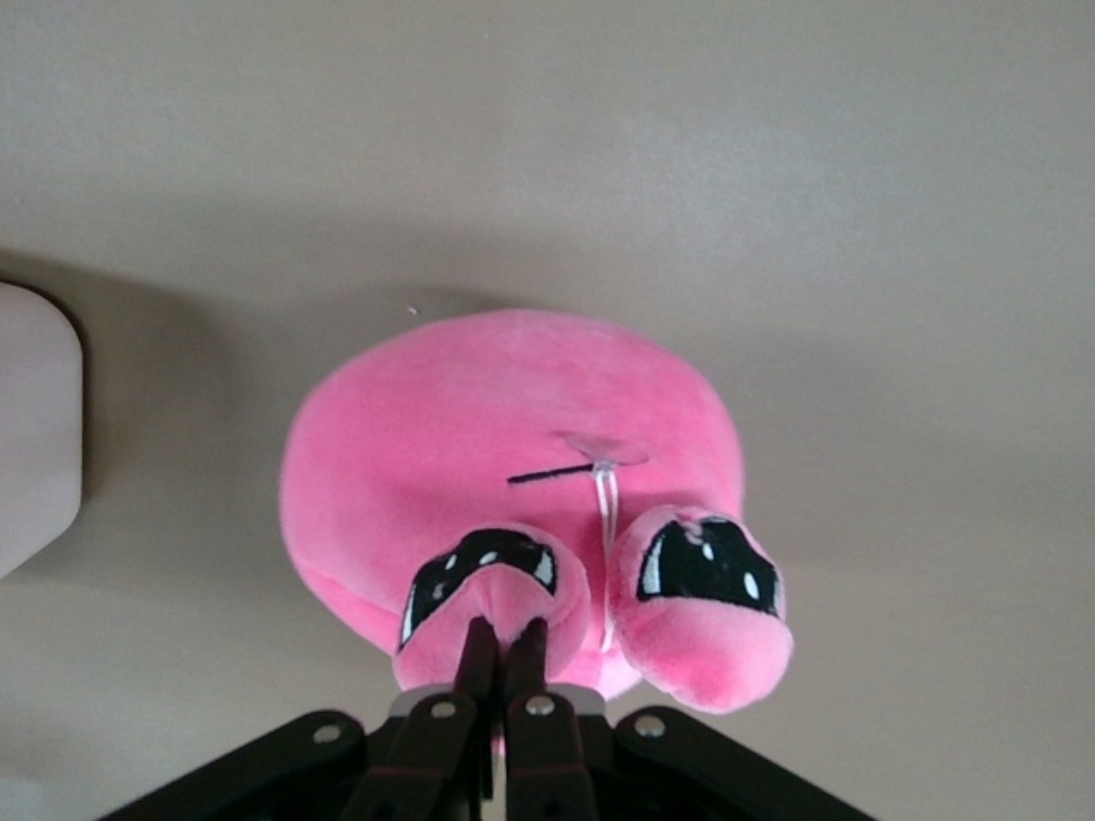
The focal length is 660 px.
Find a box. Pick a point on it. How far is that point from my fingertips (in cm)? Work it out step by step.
Where the fingertips would meet: at (508, 654), depth: about 16.4 cm
Box: at (35, 430), depth: about 39.3 cm
Ahead = object depth - fingertip depth = 39.3 - 16.4 = 22.9 cm
Right of the fingertips: about -29.9 cm
Down from the fingertips: about -5.0 cm
Total distance = sqrt(ahead^2 + right^2 + down^2) = sqrt(22.9^2 + (-29.9)^2 + (-5.0)^2) = 38.0 cm
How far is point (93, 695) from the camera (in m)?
0.554
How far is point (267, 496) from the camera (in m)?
0.491
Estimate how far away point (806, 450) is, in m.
0.458
